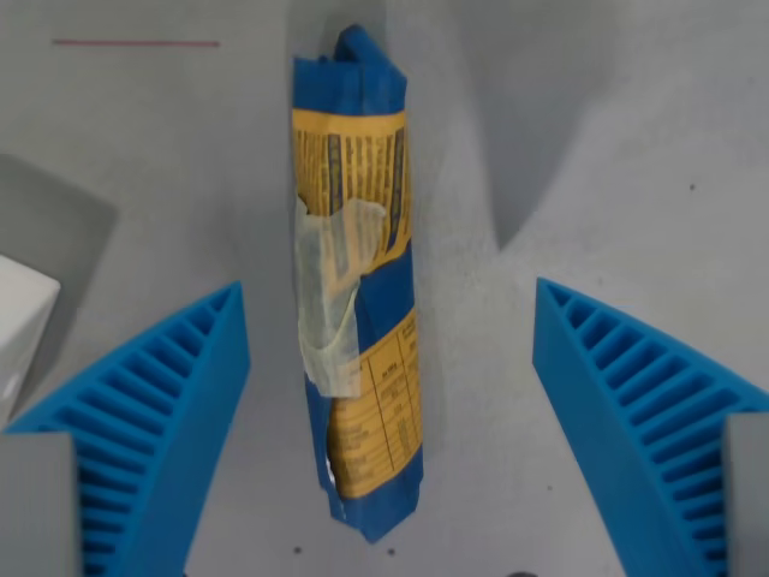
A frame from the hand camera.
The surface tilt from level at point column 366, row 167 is 14°.
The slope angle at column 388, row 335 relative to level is 51°.
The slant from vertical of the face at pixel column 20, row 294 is 1°.
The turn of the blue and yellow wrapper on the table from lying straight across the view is 86°.
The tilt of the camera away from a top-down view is 26°.
